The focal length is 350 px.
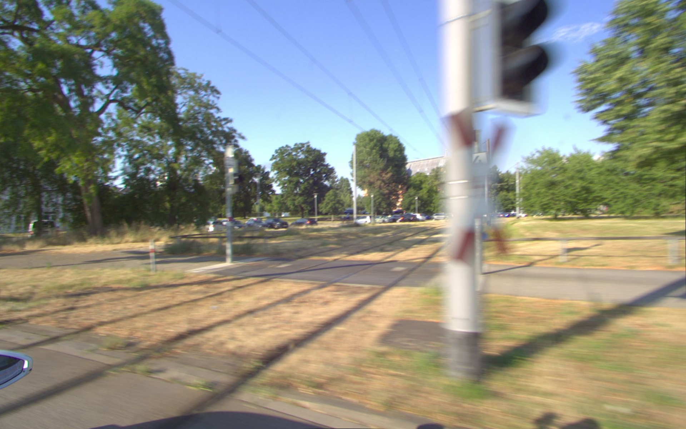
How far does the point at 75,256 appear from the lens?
14531mm

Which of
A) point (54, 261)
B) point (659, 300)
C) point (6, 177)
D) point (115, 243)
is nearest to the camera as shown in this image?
point (659, 300)

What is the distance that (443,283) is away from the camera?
7899 mm

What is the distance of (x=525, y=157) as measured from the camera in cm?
4021

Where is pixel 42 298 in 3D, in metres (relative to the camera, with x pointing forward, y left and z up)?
(6.96, 5.97, -1.48)

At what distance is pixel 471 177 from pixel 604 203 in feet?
157

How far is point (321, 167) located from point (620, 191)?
56.3 metres

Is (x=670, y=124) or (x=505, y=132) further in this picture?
(x=670, y=124)

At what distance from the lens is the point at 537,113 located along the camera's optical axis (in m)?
2.99

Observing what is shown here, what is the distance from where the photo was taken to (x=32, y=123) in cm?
1333

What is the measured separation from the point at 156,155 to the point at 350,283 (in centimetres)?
2260

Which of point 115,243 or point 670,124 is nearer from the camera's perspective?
point 670,124

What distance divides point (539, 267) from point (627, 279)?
2274 millimetres

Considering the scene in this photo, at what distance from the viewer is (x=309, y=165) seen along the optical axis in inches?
2878

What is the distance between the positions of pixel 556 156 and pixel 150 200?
1671 inches

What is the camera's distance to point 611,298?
19.8ft

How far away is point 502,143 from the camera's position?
3302mm

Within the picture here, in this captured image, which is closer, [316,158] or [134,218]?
[134,218]

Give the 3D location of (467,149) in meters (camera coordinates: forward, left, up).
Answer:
(3.02, -1.07, 0.59)

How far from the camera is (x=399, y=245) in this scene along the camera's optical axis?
18.4m

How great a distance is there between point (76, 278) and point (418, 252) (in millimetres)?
11773

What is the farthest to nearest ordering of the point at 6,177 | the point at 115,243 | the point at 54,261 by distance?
the point at 6,177 → the point at 115,243 → the point at 54,261

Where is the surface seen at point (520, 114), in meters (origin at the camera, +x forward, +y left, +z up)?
(2.94, -1.48, 0.86)
